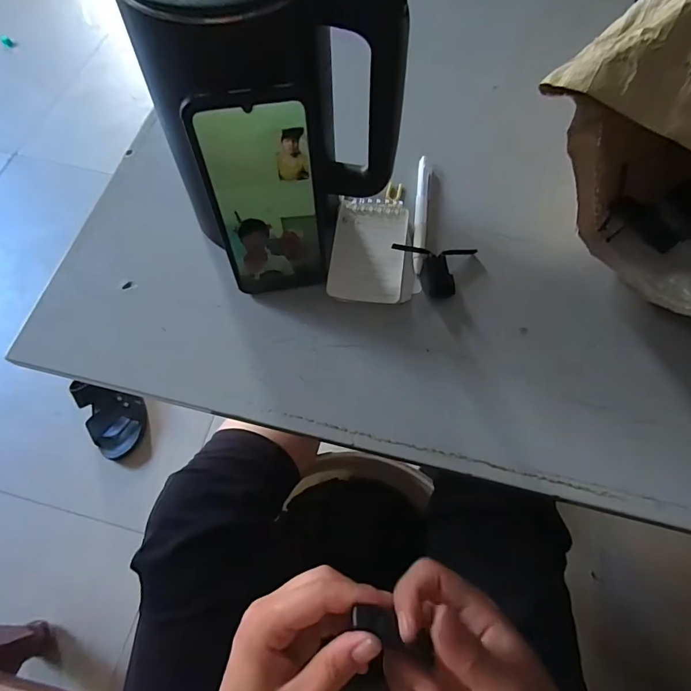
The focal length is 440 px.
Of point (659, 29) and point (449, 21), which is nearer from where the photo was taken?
point (659, 29)

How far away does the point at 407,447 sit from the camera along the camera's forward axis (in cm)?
34.9

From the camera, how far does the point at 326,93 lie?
1.046ft

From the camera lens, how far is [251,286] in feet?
1.28

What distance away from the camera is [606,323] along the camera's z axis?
38.8cm

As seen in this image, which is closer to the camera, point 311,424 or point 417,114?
point 311,424

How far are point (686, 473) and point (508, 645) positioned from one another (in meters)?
0.23

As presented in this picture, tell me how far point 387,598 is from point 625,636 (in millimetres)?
806

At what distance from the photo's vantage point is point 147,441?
0.89 m

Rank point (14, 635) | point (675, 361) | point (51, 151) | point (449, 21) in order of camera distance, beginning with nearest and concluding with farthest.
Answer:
1. point (675, 361)
2. point (449, 21)
3. point (14, 635)
4. point (51, 151)

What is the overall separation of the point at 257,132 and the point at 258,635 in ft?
0.97

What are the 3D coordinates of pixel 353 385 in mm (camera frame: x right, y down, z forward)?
(7, 34, 368)

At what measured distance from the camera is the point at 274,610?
0.778ft

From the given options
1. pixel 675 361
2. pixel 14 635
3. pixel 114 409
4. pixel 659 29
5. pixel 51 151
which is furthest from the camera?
pixel 51 151

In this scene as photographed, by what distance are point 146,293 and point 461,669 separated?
1.213ft

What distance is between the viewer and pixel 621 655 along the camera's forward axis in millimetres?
764

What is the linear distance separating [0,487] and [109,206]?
2.523 ft

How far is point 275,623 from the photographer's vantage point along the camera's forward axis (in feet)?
0.77

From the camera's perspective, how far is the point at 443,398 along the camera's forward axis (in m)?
0.36

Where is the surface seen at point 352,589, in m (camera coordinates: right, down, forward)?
(0.004, 0.136, 0.244)

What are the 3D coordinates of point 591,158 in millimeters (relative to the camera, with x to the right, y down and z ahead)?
(218, -167, 389)

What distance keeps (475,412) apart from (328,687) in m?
0.21
